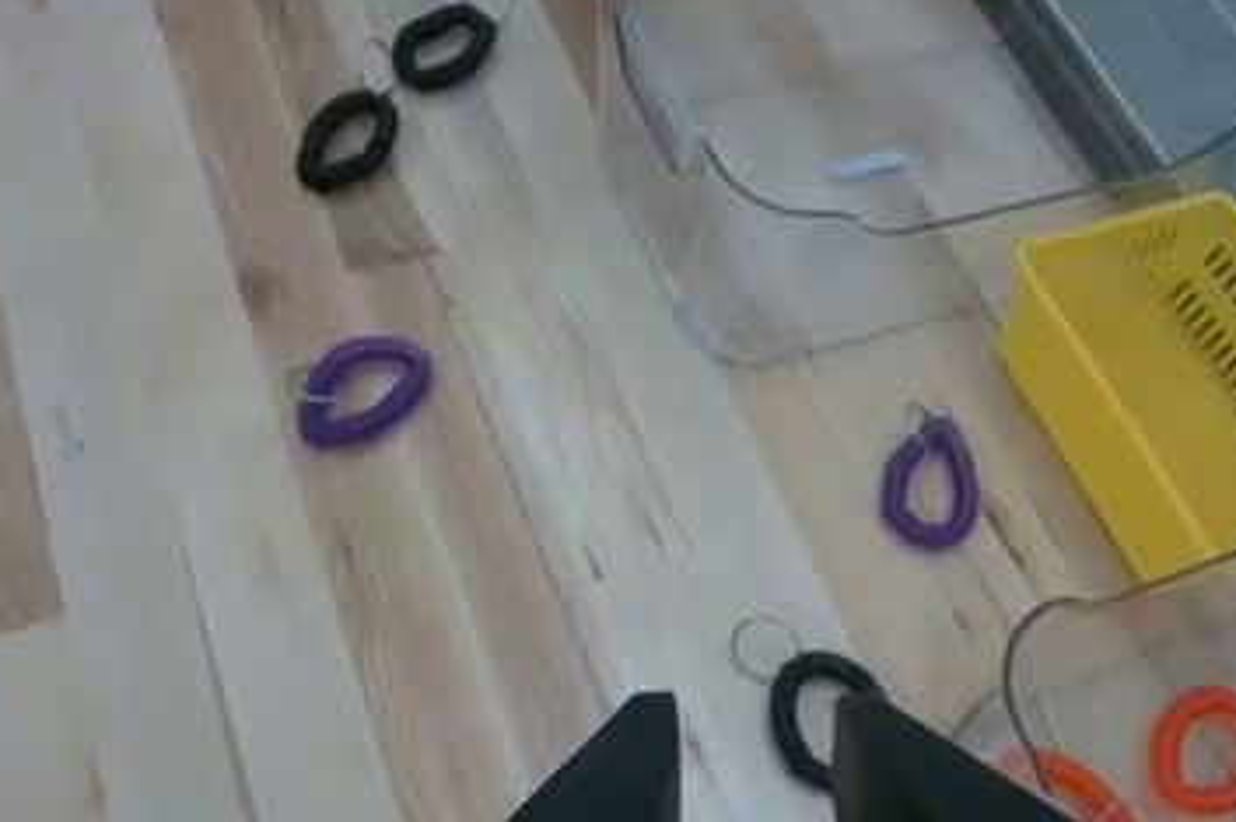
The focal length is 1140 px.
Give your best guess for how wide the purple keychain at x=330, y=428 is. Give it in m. Around 0.046 m, I'd say.
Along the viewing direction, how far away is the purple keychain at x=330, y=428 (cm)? The purple keychain at x=330, y=428 sits about 43.0 cm away.
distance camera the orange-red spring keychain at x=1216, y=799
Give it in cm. The depth is 41.0 cm.
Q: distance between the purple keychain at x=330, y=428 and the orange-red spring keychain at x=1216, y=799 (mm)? Somewhere around 353 mm.
